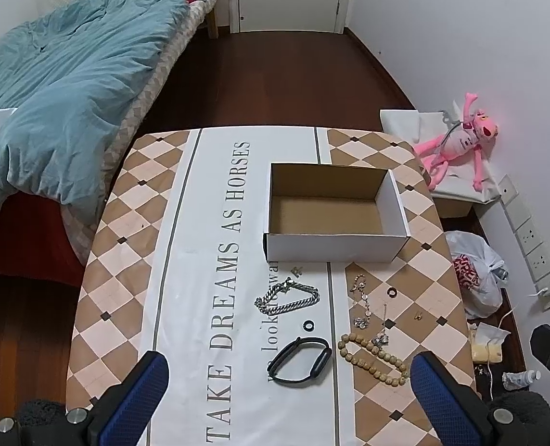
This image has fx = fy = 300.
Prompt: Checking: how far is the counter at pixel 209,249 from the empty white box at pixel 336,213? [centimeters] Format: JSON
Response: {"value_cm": 19.6}

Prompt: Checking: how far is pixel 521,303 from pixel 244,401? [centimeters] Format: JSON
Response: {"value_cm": 89.3}

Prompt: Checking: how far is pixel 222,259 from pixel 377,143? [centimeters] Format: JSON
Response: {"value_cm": 37.8}

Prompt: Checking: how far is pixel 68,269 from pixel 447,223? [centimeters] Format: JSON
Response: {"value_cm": 118.1}

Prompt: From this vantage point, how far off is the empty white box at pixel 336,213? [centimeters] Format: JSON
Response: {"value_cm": 44.4}

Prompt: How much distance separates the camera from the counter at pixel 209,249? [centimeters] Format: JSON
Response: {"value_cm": 40.8}

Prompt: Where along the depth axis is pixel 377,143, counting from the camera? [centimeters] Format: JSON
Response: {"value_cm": 55.1}

